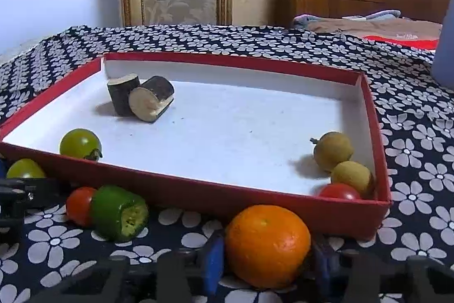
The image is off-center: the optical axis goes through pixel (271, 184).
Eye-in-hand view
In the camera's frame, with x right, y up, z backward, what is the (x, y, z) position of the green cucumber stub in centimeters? [-8.2, -2.8, -15.7]
